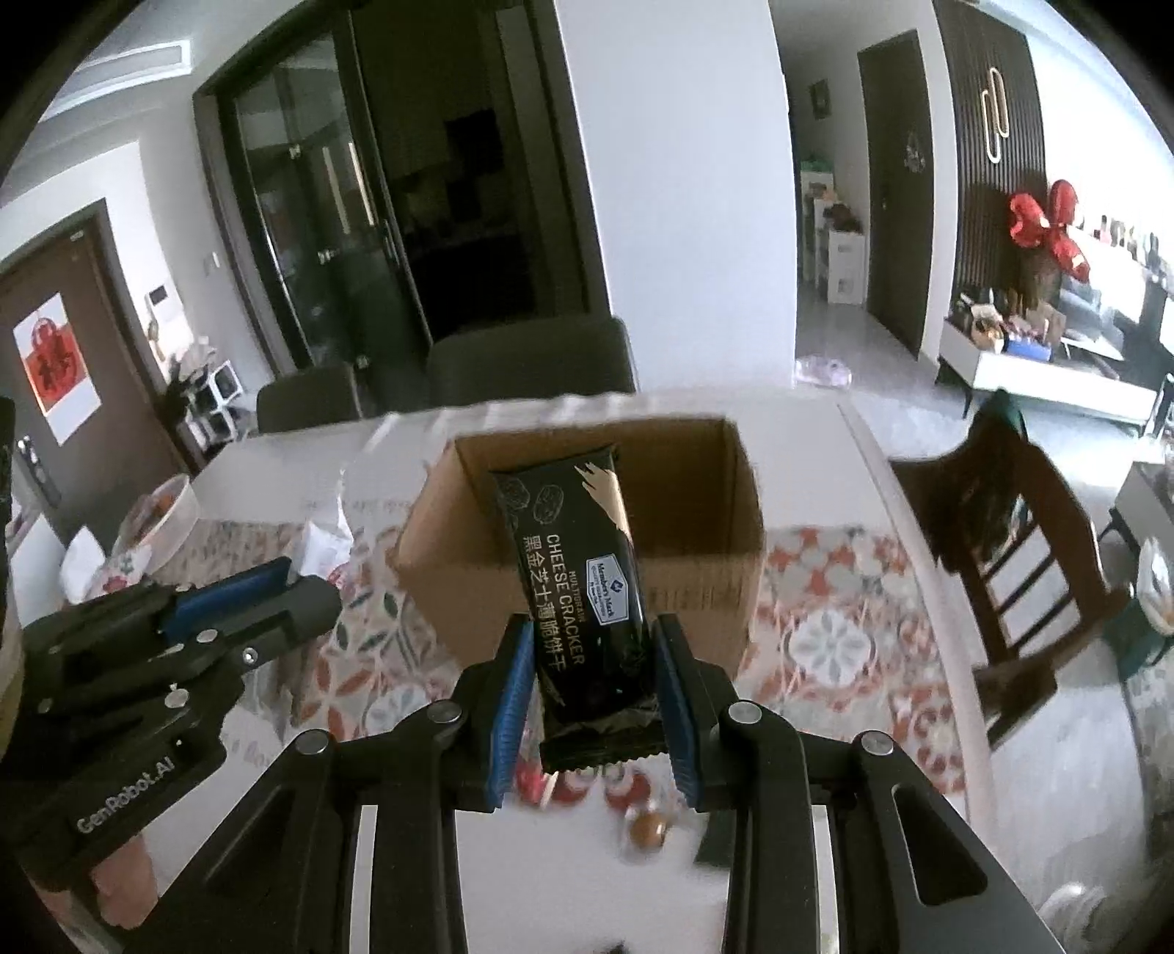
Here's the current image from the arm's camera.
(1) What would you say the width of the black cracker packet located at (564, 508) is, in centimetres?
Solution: 2.9 cm
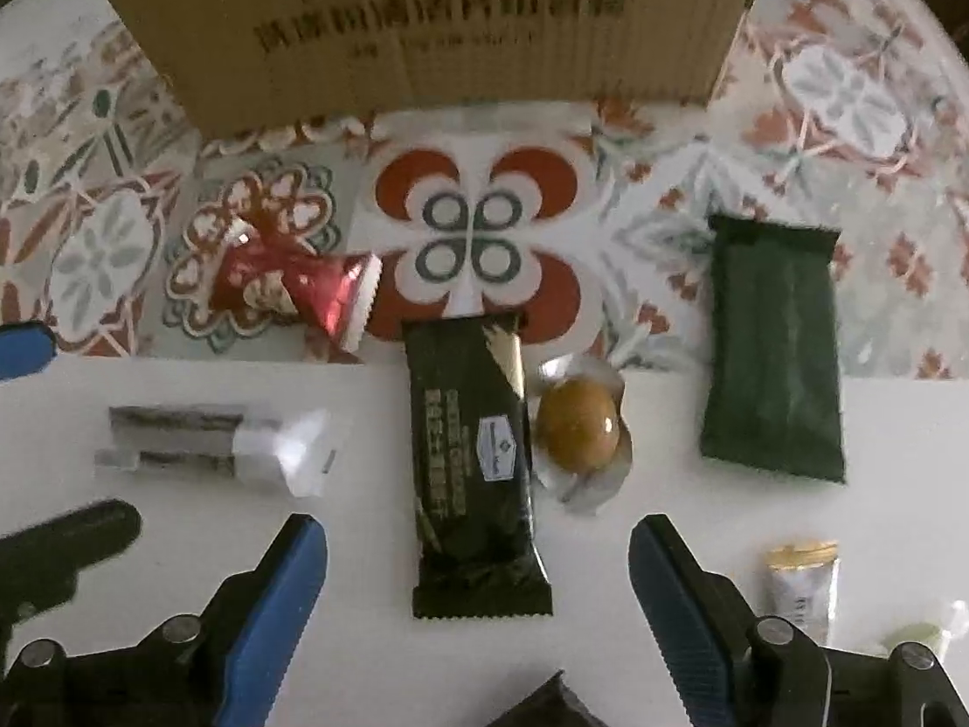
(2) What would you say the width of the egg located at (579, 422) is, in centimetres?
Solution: 2.5 cm
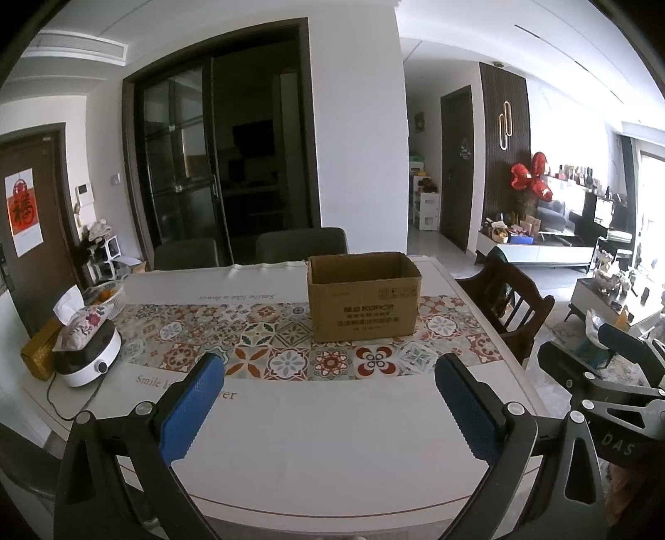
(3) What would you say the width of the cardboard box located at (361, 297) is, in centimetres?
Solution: 22.6 cm
